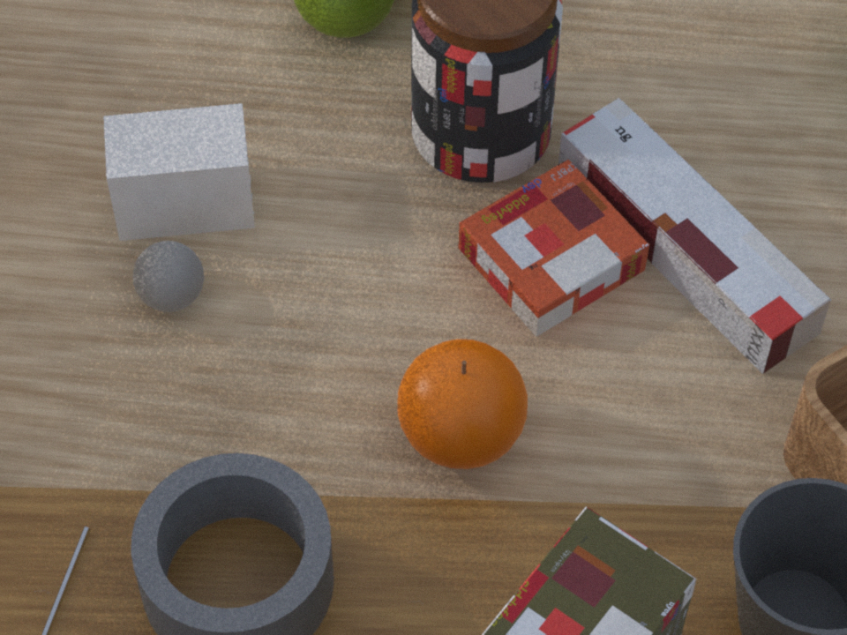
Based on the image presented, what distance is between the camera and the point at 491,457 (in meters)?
1.080

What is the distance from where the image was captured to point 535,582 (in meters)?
0.904

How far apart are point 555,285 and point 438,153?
118mm

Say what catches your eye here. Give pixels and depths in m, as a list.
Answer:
- box (698,237): 1.151 m

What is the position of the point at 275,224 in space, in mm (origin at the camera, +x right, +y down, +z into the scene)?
(-88, -55, 1200)

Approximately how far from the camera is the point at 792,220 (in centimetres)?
120.4

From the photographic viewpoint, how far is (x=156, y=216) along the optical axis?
3.863 feet

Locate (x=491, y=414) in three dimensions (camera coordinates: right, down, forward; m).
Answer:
(0.036, 0.051, 1.064)

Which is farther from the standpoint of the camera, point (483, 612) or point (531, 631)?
point (483, 612)

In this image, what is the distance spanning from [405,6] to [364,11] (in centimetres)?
6.0

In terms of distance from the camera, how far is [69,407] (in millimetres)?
1130

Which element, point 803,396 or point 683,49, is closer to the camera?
point 803,396

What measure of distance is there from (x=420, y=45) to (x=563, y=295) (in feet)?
0.534

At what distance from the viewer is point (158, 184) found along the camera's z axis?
3.781 ft

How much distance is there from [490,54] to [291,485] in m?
0.266

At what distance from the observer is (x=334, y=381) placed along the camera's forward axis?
1.141 meters

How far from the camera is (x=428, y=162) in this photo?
121.9cm
